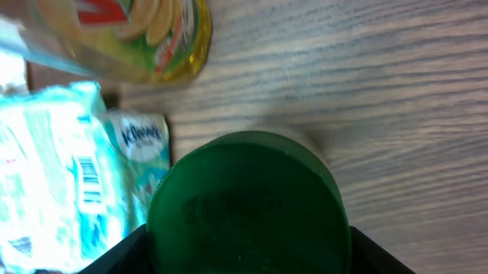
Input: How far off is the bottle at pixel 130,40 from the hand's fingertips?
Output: 85 mm
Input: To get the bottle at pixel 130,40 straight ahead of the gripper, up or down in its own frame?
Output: up
